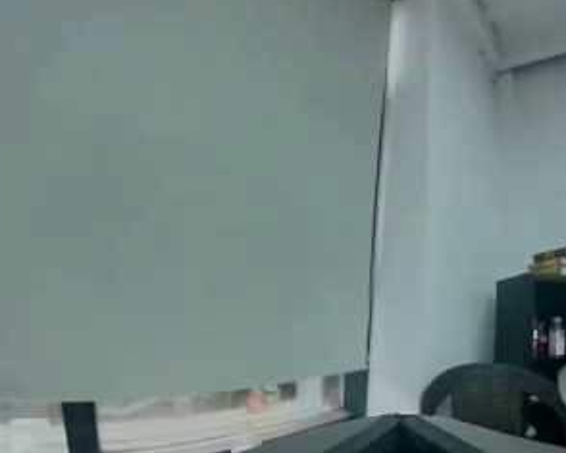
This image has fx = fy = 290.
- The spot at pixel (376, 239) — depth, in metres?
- ~1.140 metres
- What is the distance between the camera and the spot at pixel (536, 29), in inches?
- ~58.6 inches
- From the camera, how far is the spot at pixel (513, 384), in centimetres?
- ~72.0 centimetres
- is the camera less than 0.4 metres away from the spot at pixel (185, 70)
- no
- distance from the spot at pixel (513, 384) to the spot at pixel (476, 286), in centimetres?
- ~53.3 centimetres
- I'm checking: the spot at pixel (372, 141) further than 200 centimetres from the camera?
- no
